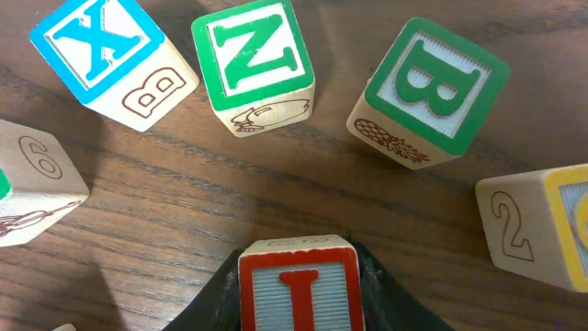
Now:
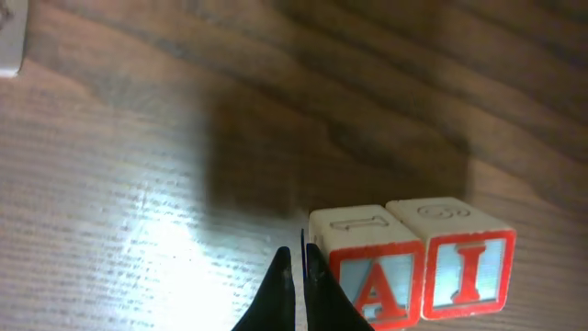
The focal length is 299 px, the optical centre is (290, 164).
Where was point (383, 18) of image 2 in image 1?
out of view
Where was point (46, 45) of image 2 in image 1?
out of view
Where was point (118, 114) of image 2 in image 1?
out of view
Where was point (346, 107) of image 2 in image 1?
out of view
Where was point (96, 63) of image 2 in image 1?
out of view
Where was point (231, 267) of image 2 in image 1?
out of view
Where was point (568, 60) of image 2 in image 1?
out of view
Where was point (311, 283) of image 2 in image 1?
on the gripper
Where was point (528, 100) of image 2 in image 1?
out of view
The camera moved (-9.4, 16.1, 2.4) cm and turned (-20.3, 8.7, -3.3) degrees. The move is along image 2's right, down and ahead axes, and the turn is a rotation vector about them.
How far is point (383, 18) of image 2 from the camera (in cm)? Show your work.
Same point in image 1: out of view, so can't triangulate
Estimated depth: about 10.2 cm
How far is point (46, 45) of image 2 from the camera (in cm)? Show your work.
Same point in image 1: out of view, so can't triangulate
Estimated depth: about 9.1 cm
